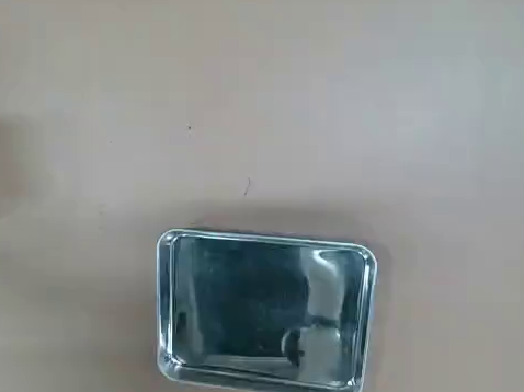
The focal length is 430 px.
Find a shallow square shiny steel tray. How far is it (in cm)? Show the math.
Location: (264, 312)
Edges: (157, 304), (370, 325)
Size in the image = sqrt((370 - 157)^2 + (325 - 304)^2) = 214 px
Real size: about 27.3 cm
Depth = focal length * real size / size in the image = 430 * 27.3 / 214 = 54.9 cm
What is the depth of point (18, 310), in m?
0.594
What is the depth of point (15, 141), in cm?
54.0
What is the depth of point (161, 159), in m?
0.516
